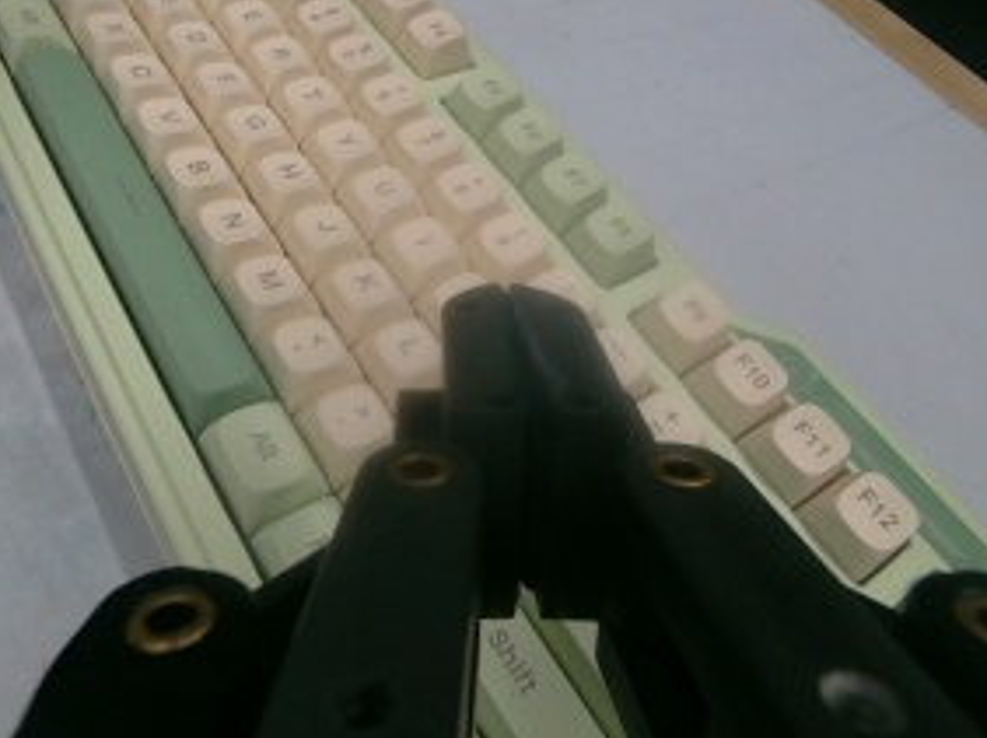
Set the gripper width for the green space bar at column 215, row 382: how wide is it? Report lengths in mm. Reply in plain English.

That'd be about 18 millimeters.

